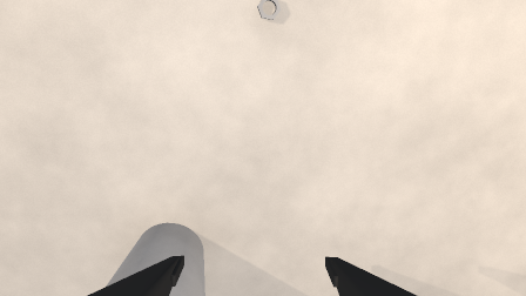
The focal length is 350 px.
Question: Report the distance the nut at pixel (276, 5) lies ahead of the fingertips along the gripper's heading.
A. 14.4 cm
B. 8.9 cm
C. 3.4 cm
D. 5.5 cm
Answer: B.

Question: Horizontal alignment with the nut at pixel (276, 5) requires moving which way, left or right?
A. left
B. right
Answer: B.

